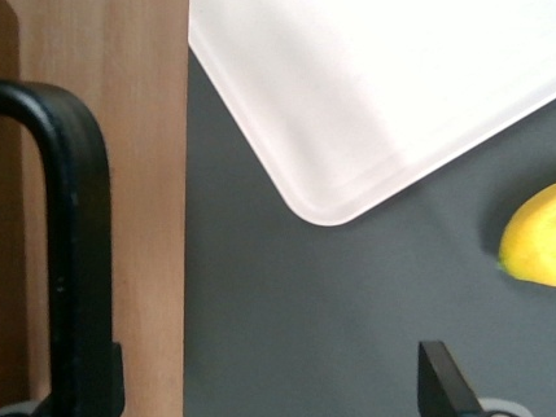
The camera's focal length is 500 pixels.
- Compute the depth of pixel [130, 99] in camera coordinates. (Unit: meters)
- 0.177 meters
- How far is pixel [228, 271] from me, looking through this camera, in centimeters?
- 40.1 centimeters
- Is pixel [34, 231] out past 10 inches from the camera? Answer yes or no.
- No
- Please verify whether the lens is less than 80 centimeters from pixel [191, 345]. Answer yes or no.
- Yes
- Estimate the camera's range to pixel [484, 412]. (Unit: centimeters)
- 10.2 centimeters
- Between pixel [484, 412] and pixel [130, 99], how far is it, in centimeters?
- 14.5 centimeters
